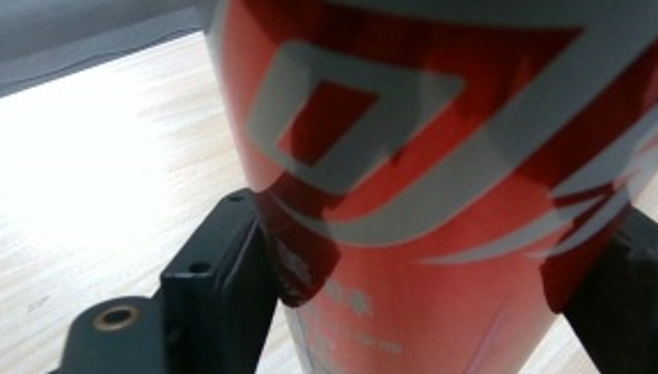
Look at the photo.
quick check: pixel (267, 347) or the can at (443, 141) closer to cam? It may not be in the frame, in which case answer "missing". the can at (443, 141)
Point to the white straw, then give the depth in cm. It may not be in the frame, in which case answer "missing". missing
